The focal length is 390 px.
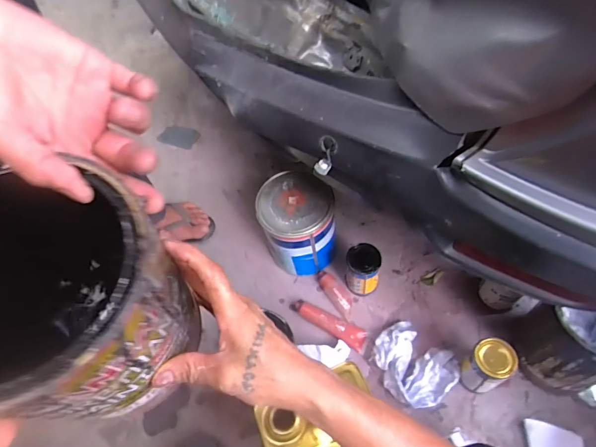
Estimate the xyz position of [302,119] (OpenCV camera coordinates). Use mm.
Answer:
(7, -145, 549)

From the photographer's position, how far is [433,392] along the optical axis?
0.772 m

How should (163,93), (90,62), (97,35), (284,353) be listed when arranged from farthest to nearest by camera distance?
(97,35)
(163,93)
(284,353)
(90,62)

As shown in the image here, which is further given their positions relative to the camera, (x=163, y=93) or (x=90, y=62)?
(x=163, y=93)

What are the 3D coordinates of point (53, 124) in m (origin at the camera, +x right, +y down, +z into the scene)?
(-0.176, -0.071, 0.283)

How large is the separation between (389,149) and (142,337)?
344mm

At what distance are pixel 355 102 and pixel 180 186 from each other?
2.466ft

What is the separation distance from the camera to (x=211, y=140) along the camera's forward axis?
3.688 feet

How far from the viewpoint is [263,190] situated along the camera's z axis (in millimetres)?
824

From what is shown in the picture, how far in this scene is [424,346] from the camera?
84.3 centimetres

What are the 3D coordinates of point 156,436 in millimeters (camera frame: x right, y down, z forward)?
(-281, 423, 782)

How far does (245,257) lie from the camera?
1013 mm

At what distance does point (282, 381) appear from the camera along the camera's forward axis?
32.3cm

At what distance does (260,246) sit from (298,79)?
52.2 cm

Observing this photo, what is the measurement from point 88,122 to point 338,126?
30.5cm

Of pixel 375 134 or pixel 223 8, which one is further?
pixel 223 8

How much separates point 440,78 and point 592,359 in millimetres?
502

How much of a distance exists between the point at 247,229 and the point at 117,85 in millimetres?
740

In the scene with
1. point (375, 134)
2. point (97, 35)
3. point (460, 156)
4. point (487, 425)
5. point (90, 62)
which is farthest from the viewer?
point (97, 35)

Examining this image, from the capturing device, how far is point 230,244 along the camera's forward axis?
103.5cm

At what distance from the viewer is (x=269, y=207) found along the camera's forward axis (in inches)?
31.48

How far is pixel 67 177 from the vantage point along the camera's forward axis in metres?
0.254

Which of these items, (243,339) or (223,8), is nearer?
(243,339)
